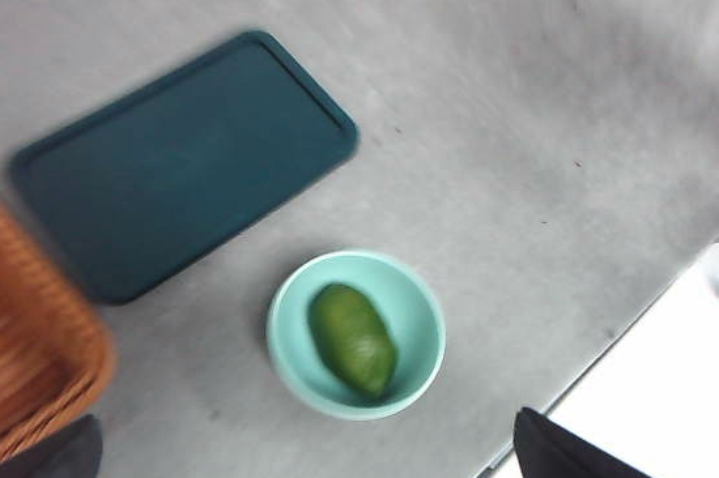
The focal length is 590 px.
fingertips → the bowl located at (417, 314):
31.5 centimetres
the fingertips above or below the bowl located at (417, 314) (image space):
below
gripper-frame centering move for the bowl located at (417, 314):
7.7 centimetres to the right; 9.9 centimetres down
